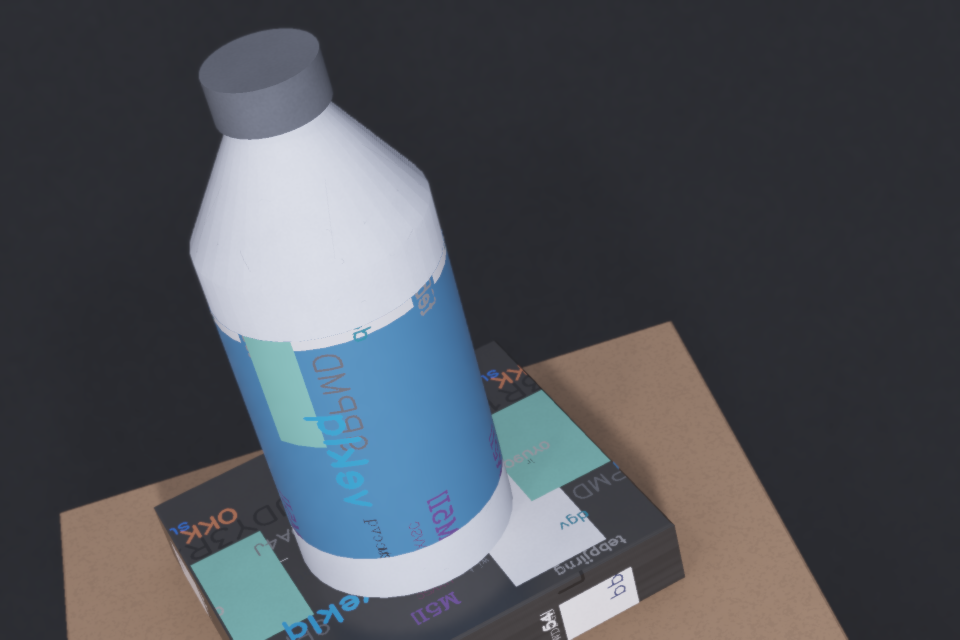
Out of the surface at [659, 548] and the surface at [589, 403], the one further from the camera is the surface at [589, 403].
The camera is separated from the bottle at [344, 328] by 45.6 cm.
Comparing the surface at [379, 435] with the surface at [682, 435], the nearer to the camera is the surface at [379, 435].
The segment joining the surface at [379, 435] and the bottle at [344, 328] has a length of 3.5 cm.
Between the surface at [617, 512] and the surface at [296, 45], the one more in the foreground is the surface at [296, 45].
